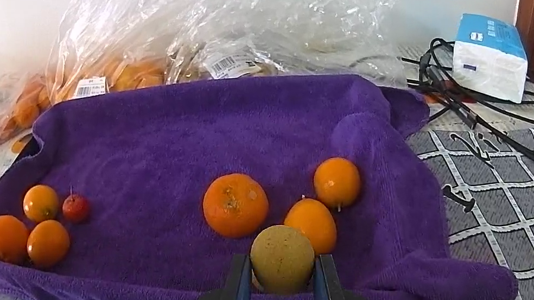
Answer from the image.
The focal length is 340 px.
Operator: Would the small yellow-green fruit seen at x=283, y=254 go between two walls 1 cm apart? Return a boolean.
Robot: False
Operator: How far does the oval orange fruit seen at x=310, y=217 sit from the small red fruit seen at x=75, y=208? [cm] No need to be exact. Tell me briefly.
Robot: ~18 cm
